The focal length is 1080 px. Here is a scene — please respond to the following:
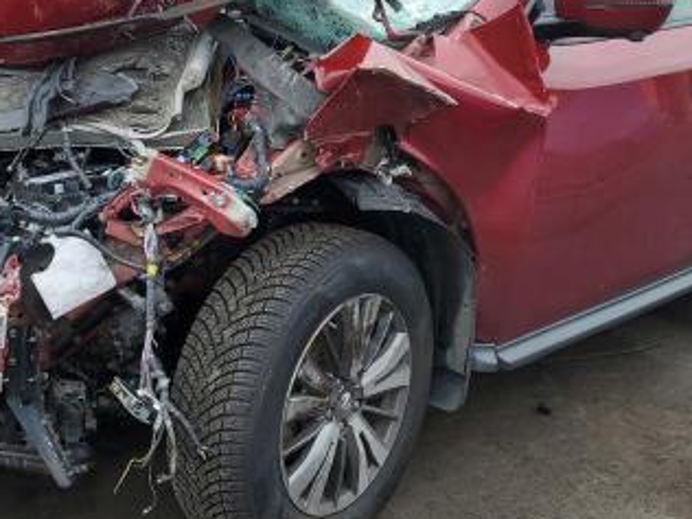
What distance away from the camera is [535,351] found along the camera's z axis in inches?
129

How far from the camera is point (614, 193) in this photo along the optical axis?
3316 mm

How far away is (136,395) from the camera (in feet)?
8.33

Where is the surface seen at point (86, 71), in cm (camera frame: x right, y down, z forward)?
(-69, -50, 284)

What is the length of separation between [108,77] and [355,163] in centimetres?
70

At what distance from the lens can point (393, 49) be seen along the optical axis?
9.12 feet

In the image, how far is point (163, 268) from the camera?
2.48m

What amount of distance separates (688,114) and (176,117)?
5.66 feet

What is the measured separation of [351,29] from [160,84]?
0.56 m

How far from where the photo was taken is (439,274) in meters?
3.10

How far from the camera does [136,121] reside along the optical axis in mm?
2711

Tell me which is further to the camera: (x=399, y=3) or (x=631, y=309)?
(x=631, y=309)

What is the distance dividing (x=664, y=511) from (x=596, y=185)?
3.38 ft

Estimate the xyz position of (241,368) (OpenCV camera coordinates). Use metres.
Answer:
(-0.24, 0.25, 2.53)

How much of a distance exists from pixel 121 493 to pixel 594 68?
72.3 inches

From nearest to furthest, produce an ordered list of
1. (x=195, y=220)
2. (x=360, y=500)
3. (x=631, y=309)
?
(x=195, y=220), (x=360, y=500), (x=631, y=309)

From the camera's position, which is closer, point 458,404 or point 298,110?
point 298,110

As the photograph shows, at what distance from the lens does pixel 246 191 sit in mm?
2519

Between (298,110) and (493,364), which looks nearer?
(298,110)

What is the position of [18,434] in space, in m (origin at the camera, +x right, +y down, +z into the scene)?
(-0.76, 0.41, 2.55)

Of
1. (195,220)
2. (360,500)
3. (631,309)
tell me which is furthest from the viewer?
(631,309)

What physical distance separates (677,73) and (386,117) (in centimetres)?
123

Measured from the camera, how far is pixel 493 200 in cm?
299
